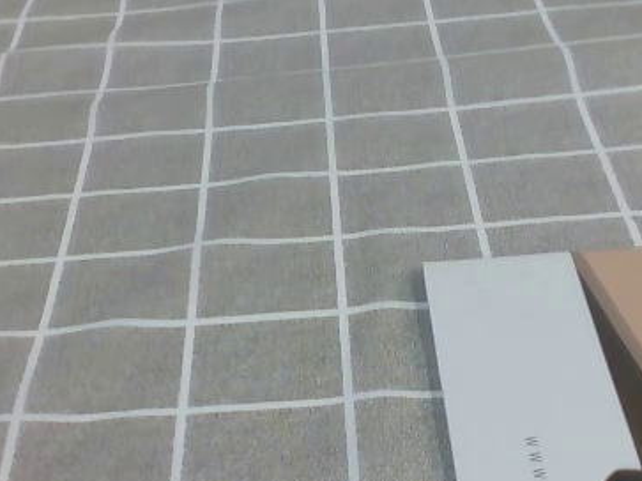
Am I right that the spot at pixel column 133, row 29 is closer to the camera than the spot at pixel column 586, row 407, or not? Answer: no
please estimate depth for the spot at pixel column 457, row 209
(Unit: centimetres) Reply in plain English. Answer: 34.7 centimetres, roughly.
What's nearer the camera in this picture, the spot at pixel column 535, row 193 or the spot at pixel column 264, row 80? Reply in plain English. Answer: Pretty sure it's the spot at pixel column 535, row 193.
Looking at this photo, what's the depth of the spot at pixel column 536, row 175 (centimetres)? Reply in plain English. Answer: Its depth is about 35.8 centimetres.
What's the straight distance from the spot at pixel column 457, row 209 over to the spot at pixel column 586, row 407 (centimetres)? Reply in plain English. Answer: The distance is about 9.3 centimetres.
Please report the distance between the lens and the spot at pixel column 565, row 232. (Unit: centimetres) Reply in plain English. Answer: Close to 33.3 centimetres.
